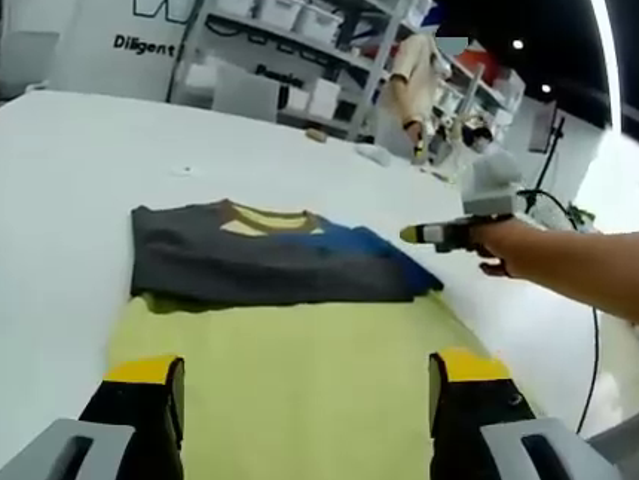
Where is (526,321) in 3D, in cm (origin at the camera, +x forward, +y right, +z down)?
(40.2, 32.1, 13.2)

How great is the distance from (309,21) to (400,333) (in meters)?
2.261

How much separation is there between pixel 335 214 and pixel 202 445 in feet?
1.346

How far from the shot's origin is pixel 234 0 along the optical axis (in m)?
1.578

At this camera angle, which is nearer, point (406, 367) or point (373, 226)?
point (406, 367)

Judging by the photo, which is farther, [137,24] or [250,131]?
[137,24]

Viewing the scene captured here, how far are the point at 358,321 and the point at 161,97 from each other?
8.476 feet

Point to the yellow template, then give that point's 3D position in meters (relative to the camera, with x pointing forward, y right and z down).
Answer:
(305, 434), at (0.169, -0.008, 0.121)

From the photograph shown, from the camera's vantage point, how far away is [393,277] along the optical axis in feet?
1.223

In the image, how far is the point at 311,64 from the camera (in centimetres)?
268.9

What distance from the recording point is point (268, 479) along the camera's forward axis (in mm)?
135

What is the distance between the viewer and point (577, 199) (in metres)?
3.920

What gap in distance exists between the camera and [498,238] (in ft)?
1.002

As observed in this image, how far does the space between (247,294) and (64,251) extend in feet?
0.570

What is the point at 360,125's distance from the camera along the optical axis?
2.579 m

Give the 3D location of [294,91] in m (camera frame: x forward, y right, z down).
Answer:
(2.202, -0.183, -1.124)

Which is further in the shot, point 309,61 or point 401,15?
point 309,61

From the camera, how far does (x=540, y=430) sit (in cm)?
5.4
